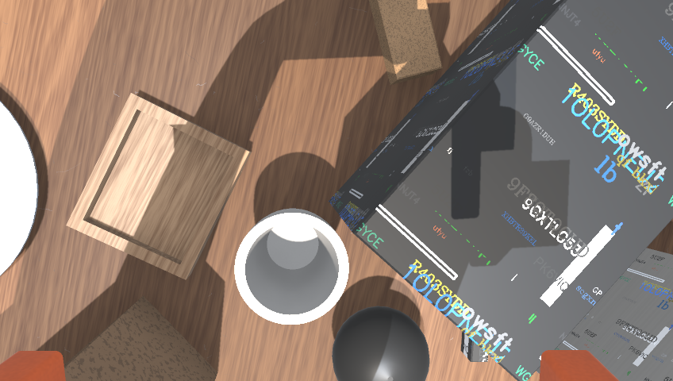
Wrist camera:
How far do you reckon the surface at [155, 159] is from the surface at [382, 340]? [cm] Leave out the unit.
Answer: 17
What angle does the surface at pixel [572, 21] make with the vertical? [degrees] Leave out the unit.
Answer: 90
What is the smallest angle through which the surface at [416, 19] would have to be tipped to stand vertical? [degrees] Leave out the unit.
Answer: 90
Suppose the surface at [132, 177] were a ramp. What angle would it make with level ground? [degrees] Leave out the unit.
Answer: 0
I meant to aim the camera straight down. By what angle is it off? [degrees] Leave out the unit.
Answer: 7
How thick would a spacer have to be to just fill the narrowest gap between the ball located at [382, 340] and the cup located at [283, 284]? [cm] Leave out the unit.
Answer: 3
